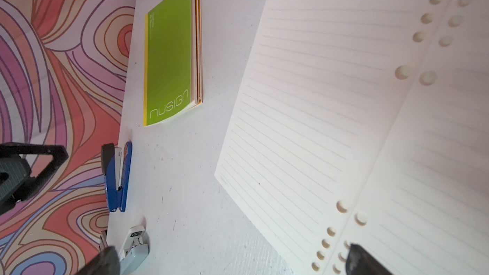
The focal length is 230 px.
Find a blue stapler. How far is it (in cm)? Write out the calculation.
Position in the image: (116, 157)
Edge pixels: (116, 147), (116, 209)
Size in the image = 209 - 147 = 62 px
Real size ≈ 13.3 cm
Depth = focal length × real size / size in the image = 230 × 13.3 / 62 = 49.3 cm
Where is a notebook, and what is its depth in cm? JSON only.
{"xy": [174, 71], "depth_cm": 36.4}
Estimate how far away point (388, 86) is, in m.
0.15
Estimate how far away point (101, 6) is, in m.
0.64
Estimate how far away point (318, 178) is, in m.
0.18
